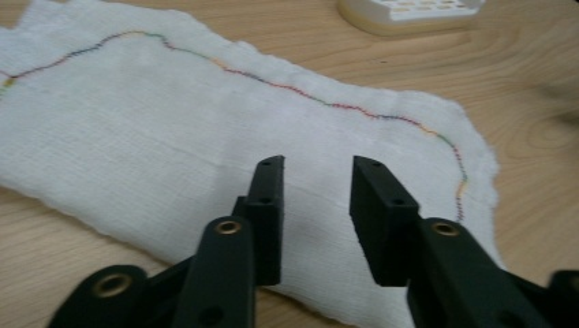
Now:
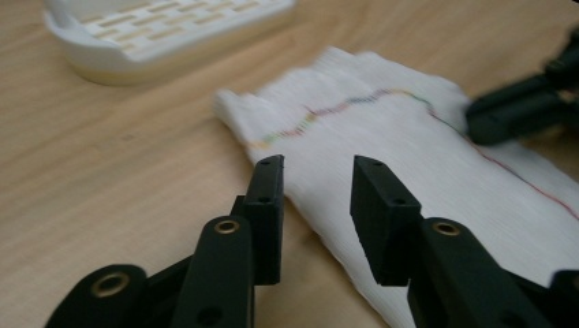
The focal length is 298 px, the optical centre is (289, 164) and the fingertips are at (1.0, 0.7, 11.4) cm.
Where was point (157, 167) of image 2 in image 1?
[402, 81]
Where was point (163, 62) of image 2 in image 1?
[402, 26]
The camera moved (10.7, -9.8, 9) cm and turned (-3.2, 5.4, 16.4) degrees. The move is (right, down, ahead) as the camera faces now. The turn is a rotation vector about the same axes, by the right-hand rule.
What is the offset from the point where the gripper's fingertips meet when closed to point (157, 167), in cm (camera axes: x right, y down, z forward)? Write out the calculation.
Match in image 1: (402, 81)
Lens distortion: small
With the camera's turn undone = (402, 81) rotated by (3.2, -5.4, -16.4) degrees = (343, 41)
Shift in x = 343 − 157 = 186 px
Pixels from centre = 343 − 289 = 54 px
Depth = (focal length × move right − pixels from centre × move ahead) ÷ shift = (298 × 10.7 − 54 × 9) ÷ 186 = (3188.6 − 486) ÷ 186 = 2702.6 ÷ 186 = 14.5 cm
Right of the camera = (x − centre x) × depth ÷ focal length = (157 − 289) × 14.5 ÷ 298 = -6.4 cm
Down from the camera = (y − centre y) × depth ÷ focal length = (167 − 164) × 14.5 ÷ 298 = 0.1 cm
From the fingertips = (right, down, depth) − fingertips = (-6.4, 0.1, 14.5) − (1.0, 0.7, 11.4) = (-7.4, -0.6, 3.1) cm
Is that point where the fingertips would close? no
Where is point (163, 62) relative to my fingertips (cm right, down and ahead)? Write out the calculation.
Match in image 1: (402, 26)
Lens distortion: small
With the camera's turn undone = (402, 26) rotated by (3.2, -5.4, -16.4) degrees = (329, -14)
Shift in x = 329 − 163 = 166 px
Pixels from centre = 329 − 289 = 40 px
Depth = (focal length × move right − pixels from centre × move ahead) ÷ shift = (298 × 10.7 − 40 × 9) ÷ 166 = (3188.6 − 360) ÷ 166 = 2828.6 ÷ 166 = 17.0 cm
Right of the camera = (x − centre x) × depth ÷ focal length = (163 − 289) × 17.0 ÷ 298 = -7.2 cm
Down from the camera = (y − centre y) × depth ÷ focal length = (62 − 164) × 17.0 ÷ 298 = -5.8 cm
From the fingertips = (right, down, depth) − fingertips = (-7.2, -5.8, 17.0) − (1.0, 0.7, 11.4) = (-8.2, -6.5, 5.6) cm
Is that point where the fingertips would close? no
